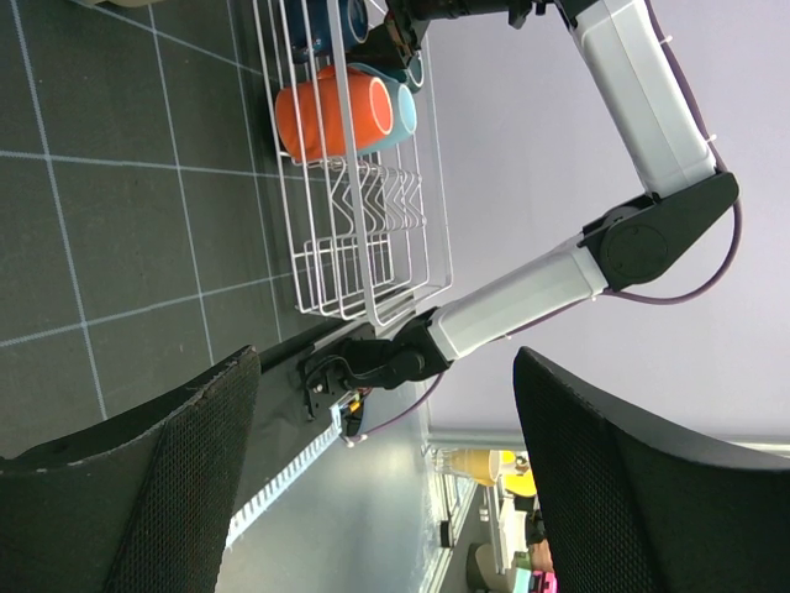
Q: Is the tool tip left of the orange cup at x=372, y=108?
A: no
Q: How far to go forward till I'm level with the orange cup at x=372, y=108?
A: 36.4 cm
